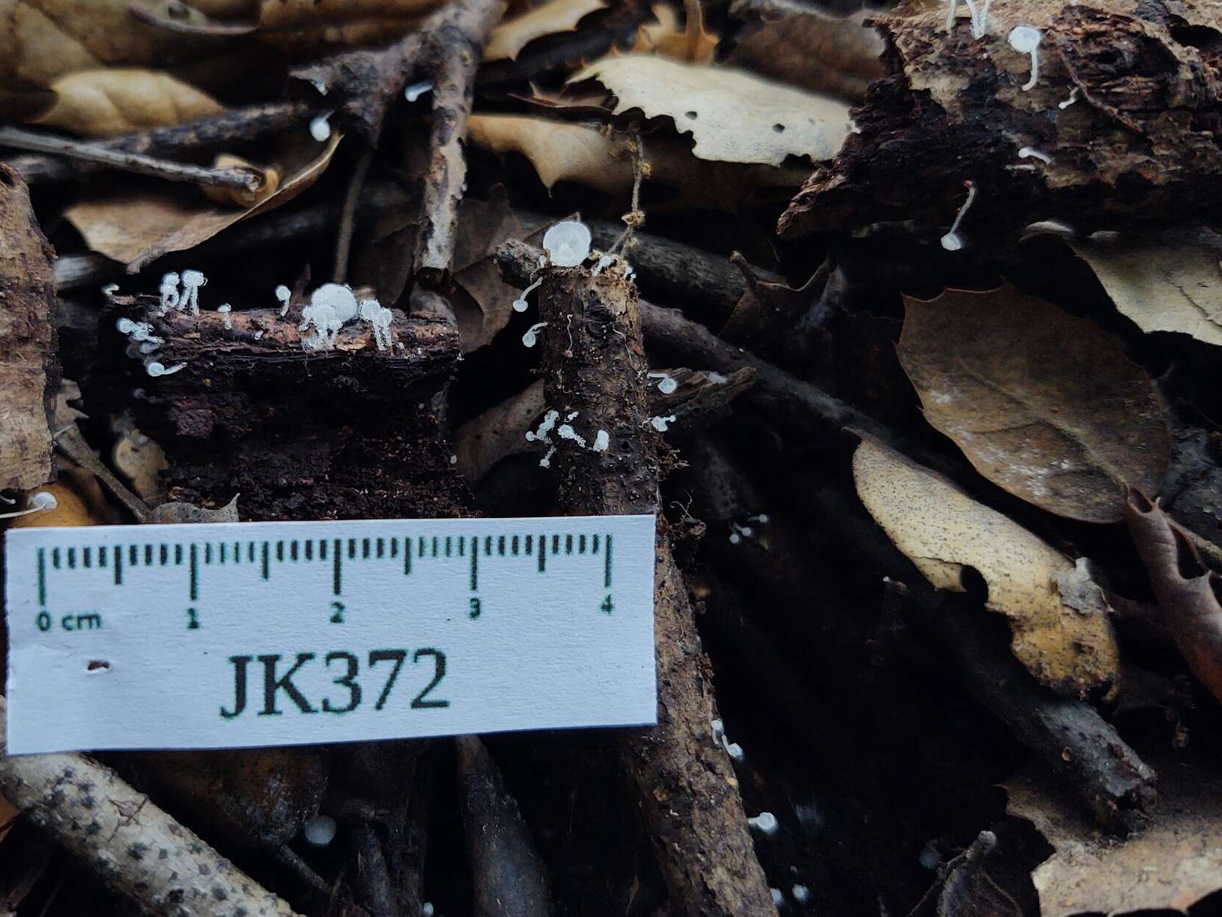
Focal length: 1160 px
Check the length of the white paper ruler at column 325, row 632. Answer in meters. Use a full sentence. The maximum extent of the white paper ruler at column 325, row 632 is roughly 0.045 m.
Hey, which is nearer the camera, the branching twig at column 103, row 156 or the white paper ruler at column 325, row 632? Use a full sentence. The branching twig at column 103, row 156 and the white paper ruler at column 325, row 632 differ in depth, and the closer of them is the white paper ruler.
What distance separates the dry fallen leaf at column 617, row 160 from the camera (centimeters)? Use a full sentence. The dry fallen leaf at column 617, row 160 sits 10.7 cm from the camera.
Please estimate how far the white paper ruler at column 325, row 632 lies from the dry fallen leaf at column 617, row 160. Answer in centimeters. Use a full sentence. The Euclidean distance from the white paper ruler at column 325, row 632 to the dry fallen leaf at column 617, row 160 measures 5.2 cm.
